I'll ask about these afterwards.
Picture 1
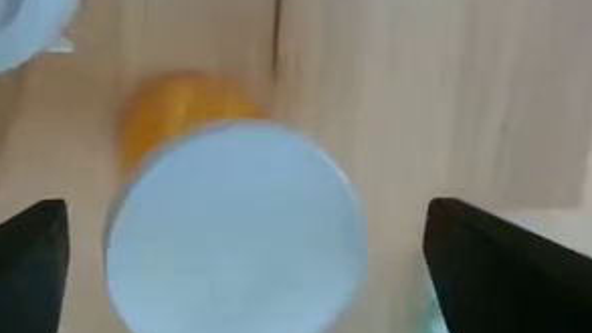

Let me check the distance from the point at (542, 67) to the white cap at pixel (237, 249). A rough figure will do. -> 12 centimetres
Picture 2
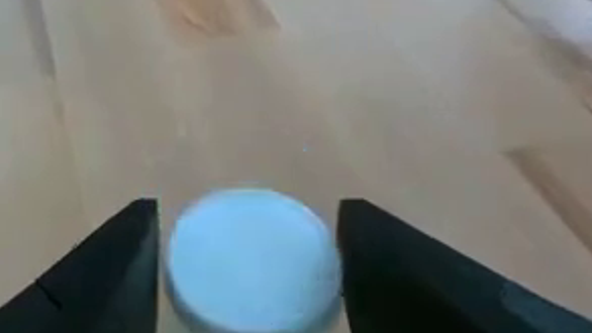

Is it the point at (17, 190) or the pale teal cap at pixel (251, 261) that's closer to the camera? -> the pale teal cap at pixel (251, 261)
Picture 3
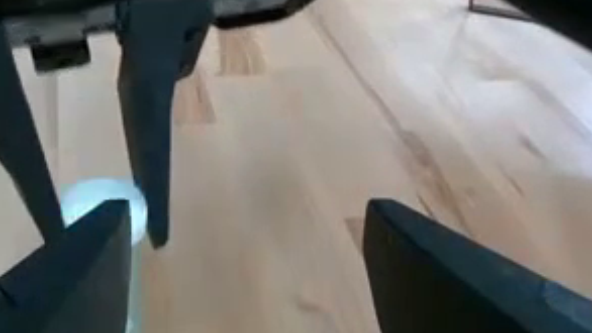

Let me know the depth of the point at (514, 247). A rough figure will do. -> 33 centimetres
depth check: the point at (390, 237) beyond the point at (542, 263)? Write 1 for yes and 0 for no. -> 0
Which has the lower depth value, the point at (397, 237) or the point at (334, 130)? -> the point at (397, 237)
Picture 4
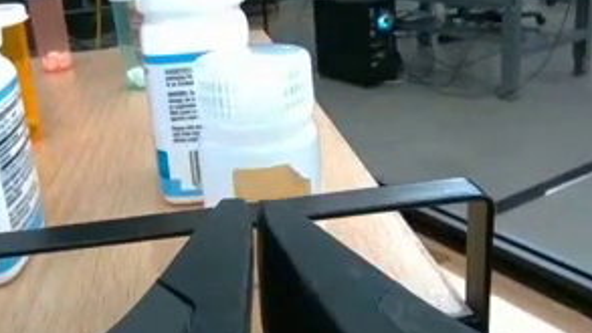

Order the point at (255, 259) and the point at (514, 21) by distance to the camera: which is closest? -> the point at (255, 259)
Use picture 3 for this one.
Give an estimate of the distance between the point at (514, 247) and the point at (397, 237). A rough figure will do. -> 25 centimetres
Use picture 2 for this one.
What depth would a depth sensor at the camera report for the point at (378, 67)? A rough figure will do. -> 25 centimetres
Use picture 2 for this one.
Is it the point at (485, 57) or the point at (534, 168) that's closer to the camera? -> the point at (534, 168)
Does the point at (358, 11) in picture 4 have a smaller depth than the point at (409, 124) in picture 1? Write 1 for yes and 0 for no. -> 0
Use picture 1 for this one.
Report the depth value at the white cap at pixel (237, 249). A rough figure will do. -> 14 centimetres
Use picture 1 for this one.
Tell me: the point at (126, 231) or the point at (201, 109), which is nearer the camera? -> the point at (126, 231)
